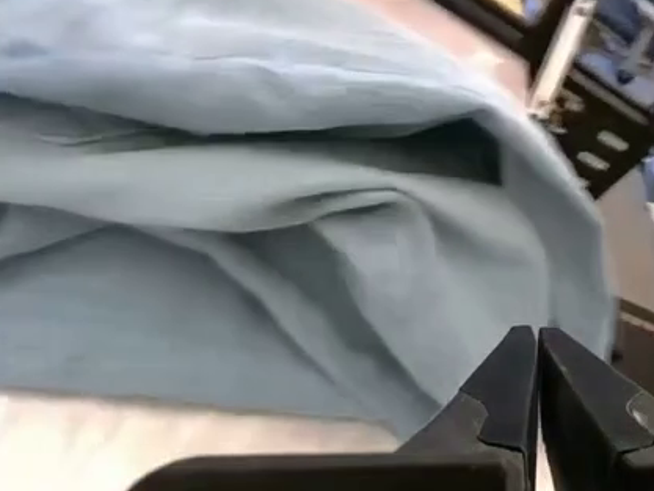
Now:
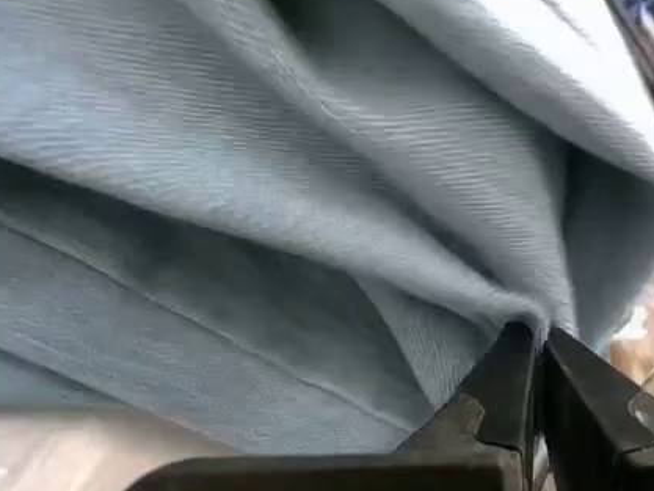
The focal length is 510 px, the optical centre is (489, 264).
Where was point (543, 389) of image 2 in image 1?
on the gripper
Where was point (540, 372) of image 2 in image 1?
on the gripper
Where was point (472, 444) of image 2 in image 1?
on the gripper
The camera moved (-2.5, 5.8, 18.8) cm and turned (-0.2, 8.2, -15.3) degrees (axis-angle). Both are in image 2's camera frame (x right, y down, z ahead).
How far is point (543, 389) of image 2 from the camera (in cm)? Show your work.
Same point in image 1: it moves with the camera, so can't triangulate
Estimated depth ~ 9.3 cm
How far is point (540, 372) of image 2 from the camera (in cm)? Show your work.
Same point in image 1: it moves with the camera, so can't triangulate
Estimated depth ~ 9.1 cm
